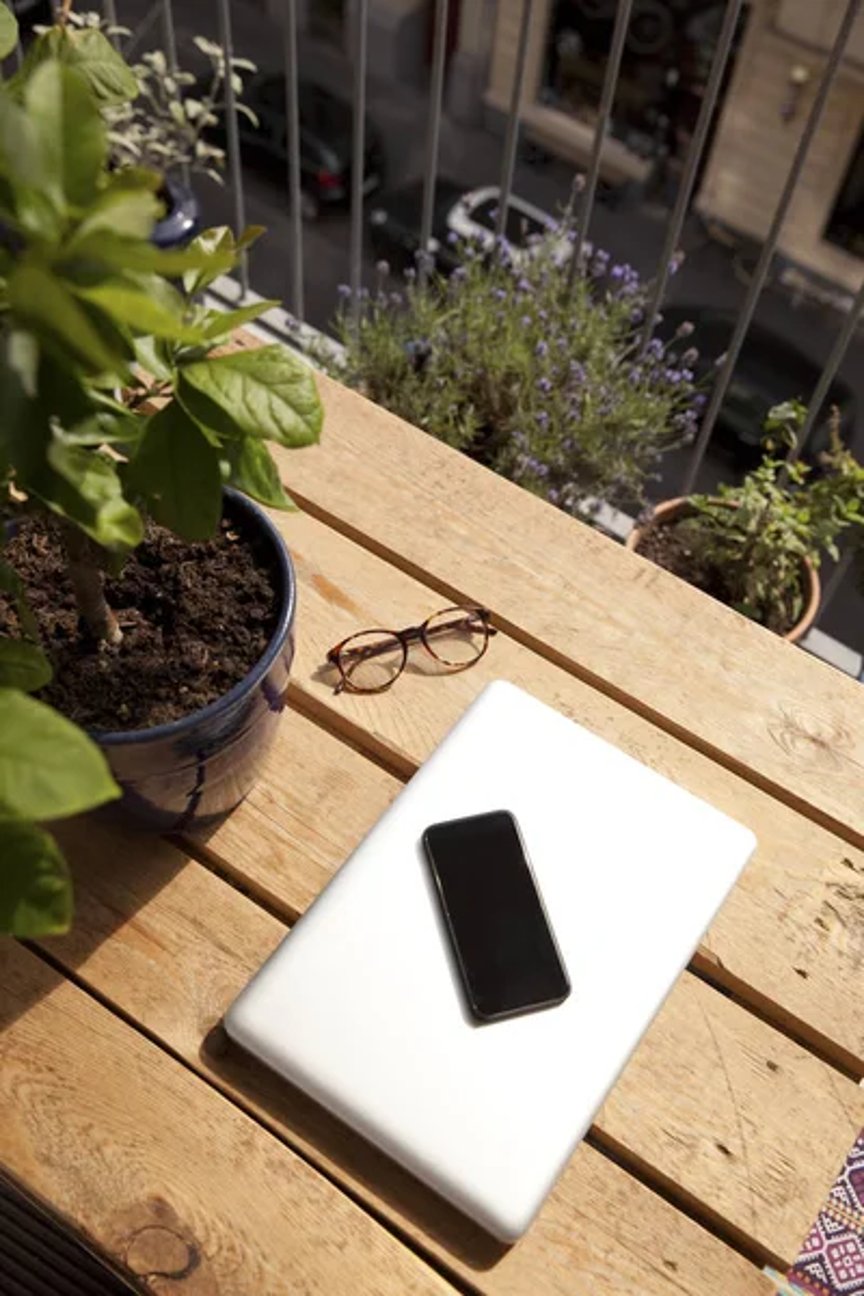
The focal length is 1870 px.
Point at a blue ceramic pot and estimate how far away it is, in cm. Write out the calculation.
Position in the image: (212, 733)
Edge pixels: (156, 828), (290, 560)
Apparent span = √((290 − 156)² + (828 − 560)²) = 300 px
Actual span ≈ 18.1 cm
Distance = focal length × actual span / apparent span = 1870 × 18.1 / 300 = 112.8 cm
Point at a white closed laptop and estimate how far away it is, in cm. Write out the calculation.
Position in the image: (407, 977)
Edge pixels: (363, 1132), (640, 765)
Apparent span = √((640 − 363)² + (1132 − 765)²) = 460 px
Actual span ≈ 28.1 cm
Distance = focal length × actual span / apparent span = 1870 × 28.1 / 460 = 114.2 cm
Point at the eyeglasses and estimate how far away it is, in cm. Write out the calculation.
Position in the image: (392, 649)
Edge pixels: (340, 670), (493, 627)
Apparent span = √((493 − 340)² + (670 − 627)²) = 159 px
Actual span ≈ 11.2 cm
Distance = focal length × actual span / apparent span = 1870 × 11.2 / 159 = 131.7 cm
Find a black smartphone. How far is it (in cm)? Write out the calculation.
Position in the image: (495, 916)
Edge pixels: (463, 819), (525, 1011)
Apparent span = √((525 − 463)² + (1011 − 819)²) = 202 px
Actual span ≈ 12.5 cm
Distance = focal length × actual span / apparent span = 1870 × 12.5 / 202 = 115.7 cm
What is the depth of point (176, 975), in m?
1.164
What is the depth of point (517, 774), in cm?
122.4
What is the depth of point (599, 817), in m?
1.210
